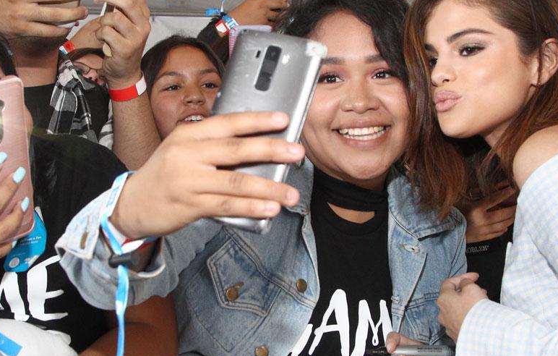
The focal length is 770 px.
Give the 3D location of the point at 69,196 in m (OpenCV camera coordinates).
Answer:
(-0.35, 0.03, 1.30)

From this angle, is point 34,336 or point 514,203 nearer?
point 34,336

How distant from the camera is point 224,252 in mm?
1402

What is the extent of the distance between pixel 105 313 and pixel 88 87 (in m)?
0.91

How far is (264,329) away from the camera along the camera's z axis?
1414 millimetres

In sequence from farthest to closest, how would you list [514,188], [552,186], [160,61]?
[160,61] → [514,188] → [552,186]

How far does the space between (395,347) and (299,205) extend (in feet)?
1.04

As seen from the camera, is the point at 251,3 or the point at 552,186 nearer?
the point at 552,186

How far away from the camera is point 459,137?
1416 millimetres

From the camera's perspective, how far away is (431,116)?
58.3 inches

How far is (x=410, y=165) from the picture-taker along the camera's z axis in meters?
1.57

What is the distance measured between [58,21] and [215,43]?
1.16 m

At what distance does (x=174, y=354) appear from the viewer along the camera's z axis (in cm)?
132

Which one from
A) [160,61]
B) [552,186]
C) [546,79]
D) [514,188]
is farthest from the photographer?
[160,61]

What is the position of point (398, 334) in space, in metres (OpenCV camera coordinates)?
(0.22, 0.28, 1.40)

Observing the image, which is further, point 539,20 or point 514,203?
point 514,203

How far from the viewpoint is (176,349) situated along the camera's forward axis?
1.34 m

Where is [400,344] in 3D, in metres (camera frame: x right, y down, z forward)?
(0.22, 0.29, 1.36)

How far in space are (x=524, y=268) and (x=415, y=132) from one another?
39cm

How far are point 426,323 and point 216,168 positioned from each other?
843mm

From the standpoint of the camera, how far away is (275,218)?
1446mm

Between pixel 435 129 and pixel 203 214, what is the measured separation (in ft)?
2.48

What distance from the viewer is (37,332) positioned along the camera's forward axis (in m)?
1.16
